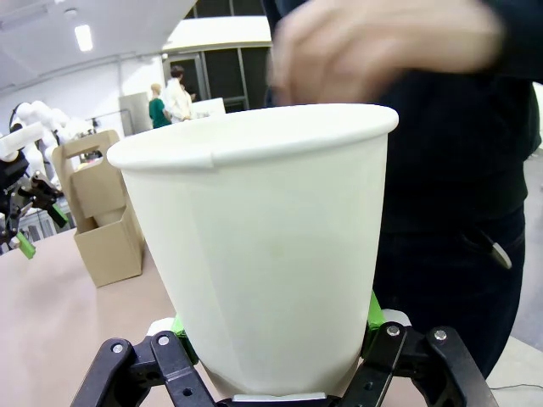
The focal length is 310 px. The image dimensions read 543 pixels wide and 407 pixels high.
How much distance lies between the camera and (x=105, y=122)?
5.340 m

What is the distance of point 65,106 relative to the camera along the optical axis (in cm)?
486.9

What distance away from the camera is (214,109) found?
496.7 cm

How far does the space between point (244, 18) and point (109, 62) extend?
2.986 meters

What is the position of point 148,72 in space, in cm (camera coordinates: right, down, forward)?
(-249.1, -281.9, 550.5)

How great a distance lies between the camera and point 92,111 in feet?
16.937

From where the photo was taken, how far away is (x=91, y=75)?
496.4 cm

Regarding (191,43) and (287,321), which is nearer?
(287,321)

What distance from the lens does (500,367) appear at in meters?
0.969

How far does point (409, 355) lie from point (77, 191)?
525mm

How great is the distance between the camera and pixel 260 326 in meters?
0.078

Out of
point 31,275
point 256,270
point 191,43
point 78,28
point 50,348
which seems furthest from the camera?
point 191,43

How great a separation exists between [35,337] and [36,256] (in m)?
0.366

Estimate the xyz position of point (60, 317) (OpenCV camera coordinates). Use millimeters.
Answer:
(-303, 152, 352)

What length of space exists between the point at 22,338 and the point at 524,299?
6.933 ft

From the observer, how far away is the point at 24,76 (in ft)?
12.816

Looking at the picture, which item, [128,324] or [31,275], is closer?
[128,324]

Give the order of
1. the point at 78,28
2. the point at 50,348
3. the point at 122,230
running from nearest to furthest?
the point at 50,348
the point at 122,230
the point at 78,28

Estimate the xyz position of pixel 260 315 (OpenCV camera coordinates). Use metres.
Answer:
(-0.003, 0.027, 0.076)

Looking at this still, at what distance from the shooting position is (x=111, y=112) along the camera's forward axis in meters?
5.349

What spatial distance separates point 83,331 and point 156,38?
5747mm

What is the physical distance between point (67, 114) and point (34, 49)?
1.964 meters

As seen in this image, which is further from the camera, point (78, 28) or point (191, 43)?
point (191, 43)
